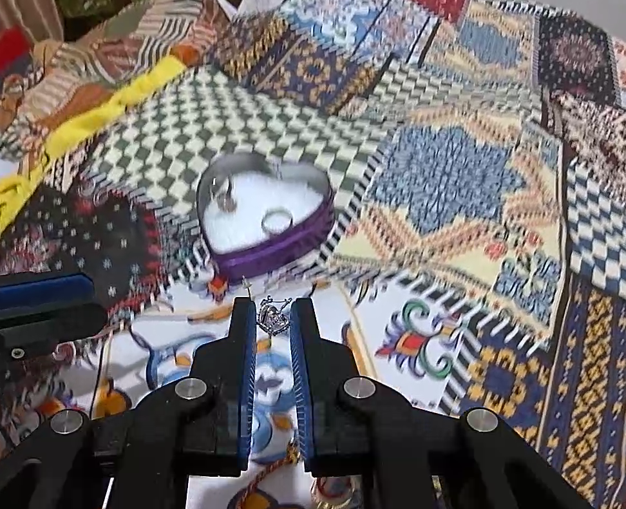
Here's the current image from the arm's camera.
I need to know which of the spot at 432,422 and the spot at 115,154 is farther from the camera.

the spot at 115,154

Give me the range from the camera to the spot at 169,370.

19.7cm

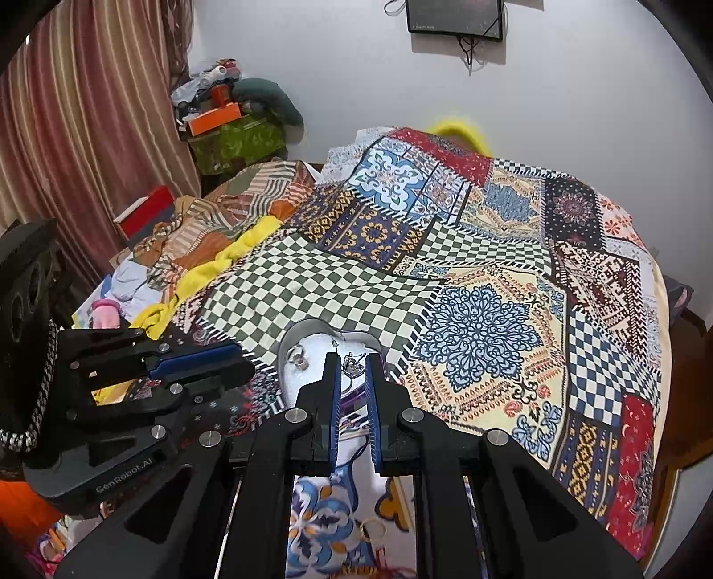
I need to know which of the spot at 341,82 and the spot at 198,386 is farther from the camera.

the spot at 341,82

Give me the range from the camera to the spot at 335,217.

42.3cm

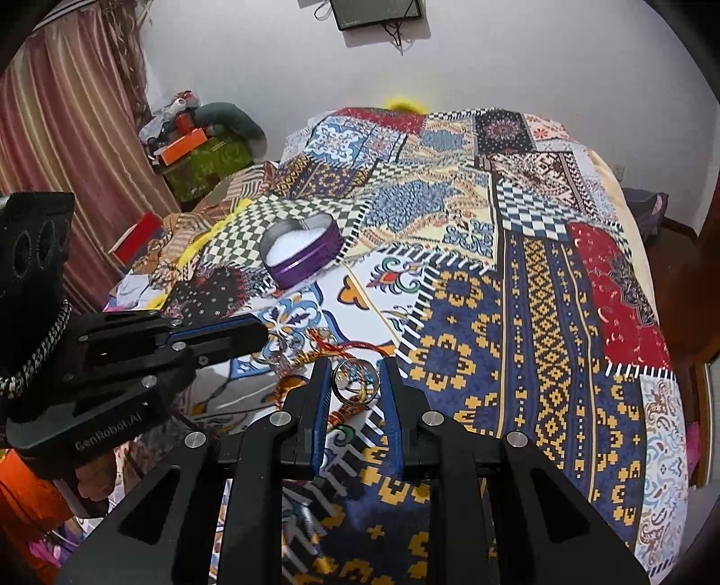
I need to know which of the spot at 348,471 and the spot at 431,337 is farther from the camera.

the spot at 431,337

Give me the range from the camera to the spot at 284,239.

34.3cm

